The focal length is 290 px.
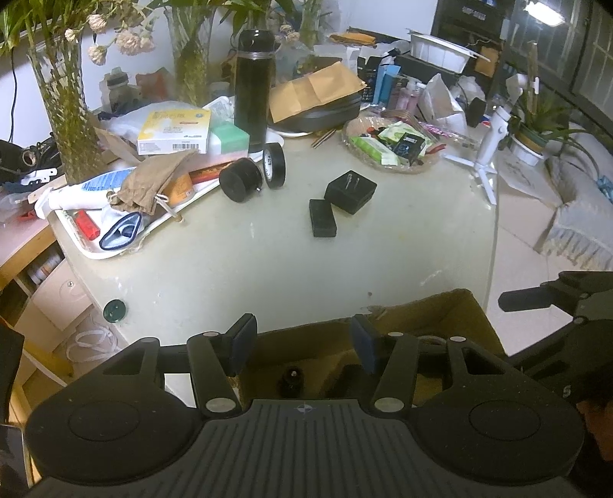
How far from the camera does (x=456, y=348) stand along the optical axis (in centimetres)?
8.3

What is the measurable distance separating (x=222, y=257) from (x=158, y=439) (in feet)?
1.045

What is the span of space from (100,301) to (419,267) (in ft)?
1.402

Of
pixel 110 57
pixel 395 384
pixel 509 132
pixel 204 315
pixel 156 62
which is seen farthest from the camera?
pixel 509 132

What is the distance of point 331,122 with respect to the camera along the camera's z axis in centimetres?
57.3

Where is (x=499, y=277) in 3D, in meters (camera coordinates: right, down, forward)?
(0.822, 0.096, 0.992)

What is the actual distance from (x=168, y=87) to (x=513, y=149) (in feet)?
5.828

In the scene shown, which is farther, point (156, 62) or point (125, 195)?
point (156, 62)

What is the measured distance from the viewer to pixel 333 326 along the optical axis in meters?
0.228

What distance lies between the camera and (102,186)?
0.348 meters

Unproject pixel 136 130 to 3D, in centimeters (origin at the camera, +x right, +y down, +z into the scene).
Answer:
(-28.5, -21.2, 39.1)

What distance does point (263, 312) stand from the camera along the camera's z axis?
0.308 metres

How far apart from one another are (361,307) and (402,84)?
2.347 ft

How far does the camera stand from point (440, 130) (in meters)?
0.669

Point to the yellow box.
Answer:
(174, 130)

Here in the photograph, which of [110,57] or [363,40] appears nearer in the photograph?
[110,57]

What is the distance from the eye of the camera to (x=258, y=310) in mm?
309

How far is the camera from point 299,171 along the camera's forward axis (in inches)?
19.74
